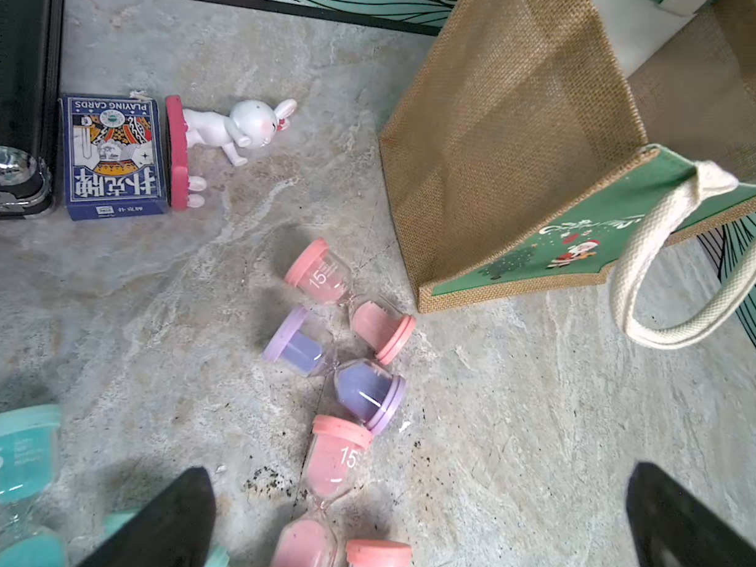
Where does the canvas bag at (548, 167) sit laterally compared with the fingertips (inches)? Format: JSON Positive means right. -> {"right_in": 3.0}
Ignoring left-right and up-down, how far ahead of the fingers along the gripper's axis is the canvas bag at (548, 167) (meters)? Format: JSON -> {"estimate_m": 0.173}
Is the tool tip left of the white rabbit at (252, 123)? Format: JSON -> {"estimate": false}
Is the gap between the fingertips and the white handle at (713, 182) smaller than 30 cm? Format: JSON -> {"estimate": true}
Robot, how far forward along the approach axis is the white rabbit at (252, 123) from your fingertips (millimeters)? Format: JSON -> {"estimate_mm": 283}
